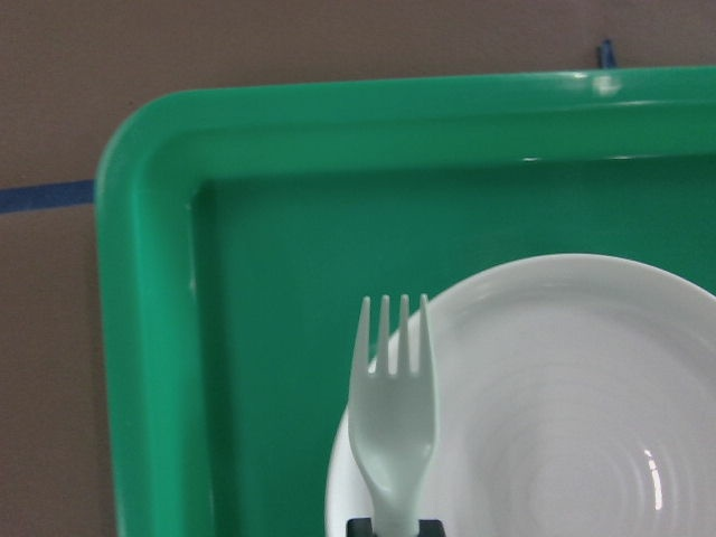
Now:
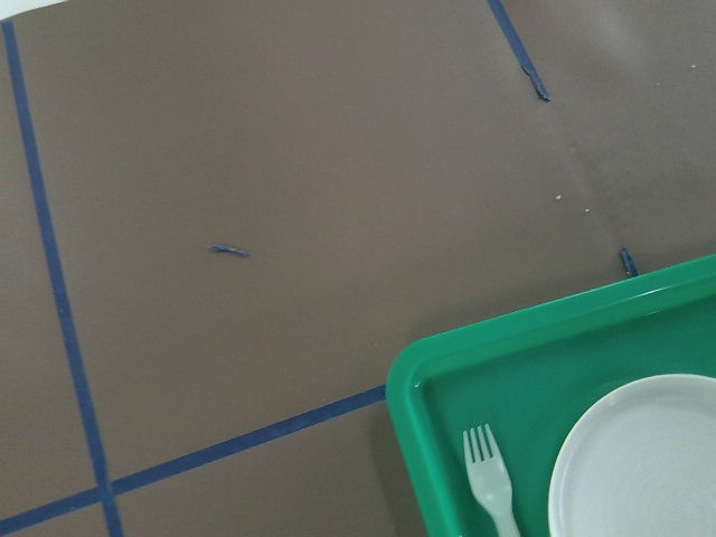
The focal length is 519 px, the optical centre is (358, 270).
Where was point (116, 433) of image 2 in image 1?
out of view
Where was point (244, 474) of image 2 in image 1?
out of view
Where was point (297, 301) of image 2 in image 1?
out of view
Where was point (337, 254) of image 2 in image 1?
out of view
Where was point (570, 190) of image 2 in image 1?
out of view
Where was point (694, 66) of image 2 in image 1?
out of view
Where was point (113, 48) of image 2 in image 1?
out of view
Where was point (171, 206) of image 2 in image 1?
out of view
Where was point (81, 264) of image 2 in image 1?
out of view
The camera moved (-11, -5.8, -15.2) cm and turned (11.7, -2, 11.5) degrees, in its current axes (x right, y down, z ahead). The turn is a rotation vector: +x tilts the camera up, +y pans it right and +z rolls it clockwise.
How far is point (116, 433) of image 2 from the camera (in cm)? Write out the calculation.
In image 1: out of view, so can't triangulate
Estimated depth ≈ 36.7 cm
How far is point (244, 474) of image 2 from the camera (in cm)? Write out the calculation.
In image 1: out of view, so can't triangulate
Estimated depth ≈ 35.8 cm
